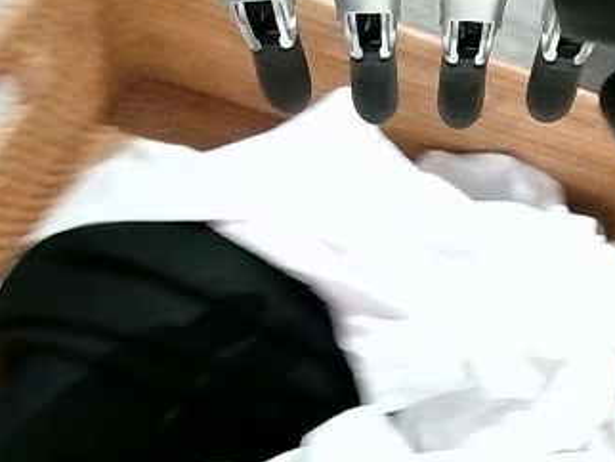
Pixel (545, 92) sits 14.4 cm from the camera.
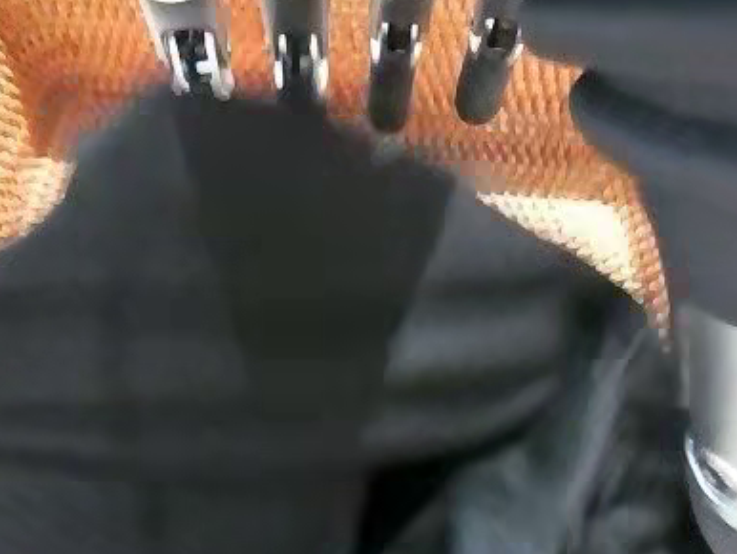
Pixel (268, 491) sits 15.6 cm from the camera.
